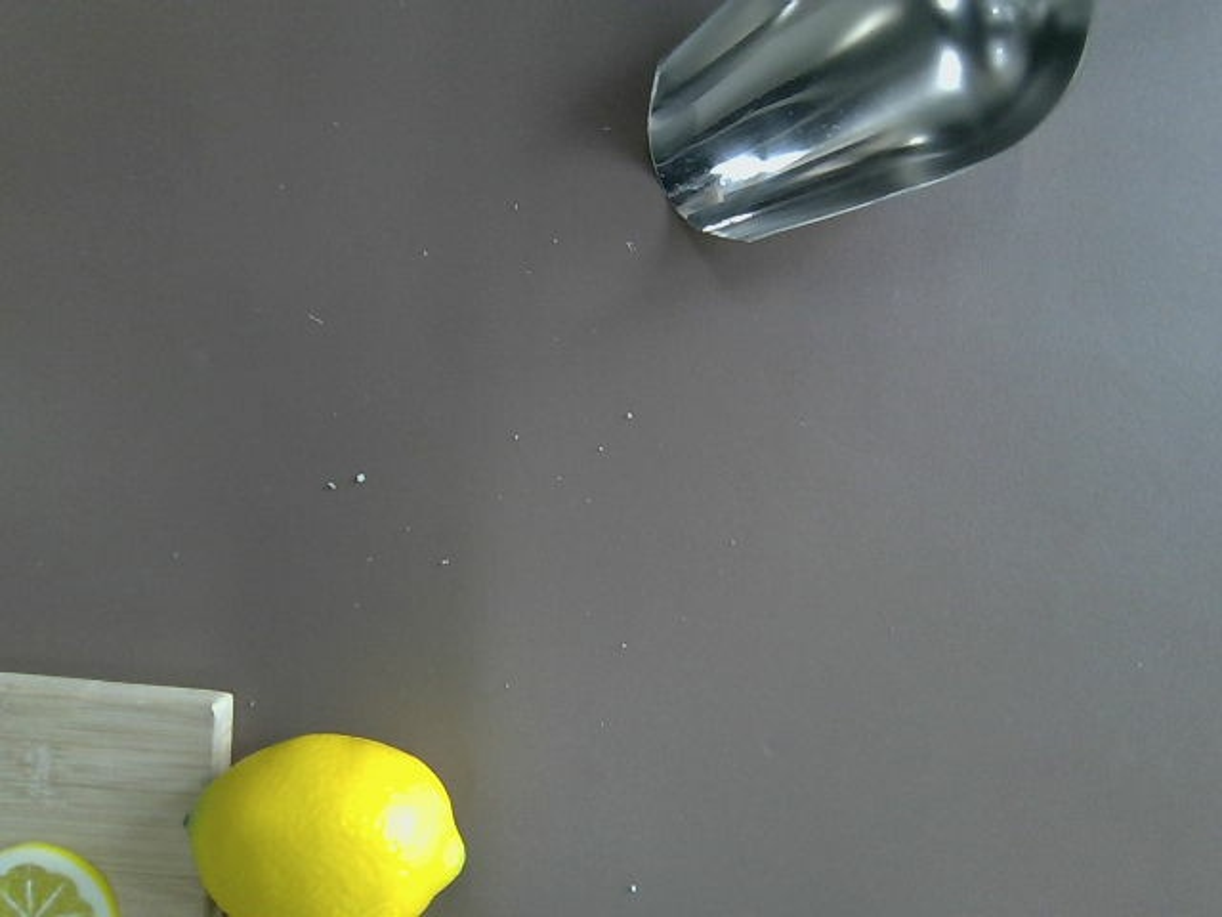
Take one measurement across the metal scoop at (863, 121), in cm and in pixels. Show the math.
Actual size ≈ 13.2 cm
Edge pixels: (648, 121), (1041, 121)
Size in the image = 1041 - 648 = 393 px
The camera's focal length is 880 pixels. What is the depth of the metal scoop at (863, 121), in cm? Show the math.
Depth = focal length * actual size / size in the image = 880 * 13.2 / 393 = 29.6 cm
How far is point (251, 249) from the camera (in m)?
0.33
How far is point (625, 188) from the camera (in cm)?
33.0
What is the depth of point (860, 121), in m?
0.31
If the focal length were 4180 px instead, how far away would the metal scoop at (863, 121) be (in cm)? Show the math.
Depth = focal length * actual size / size in the image = 4180 * 13.2 / 393 = 140.4 cm
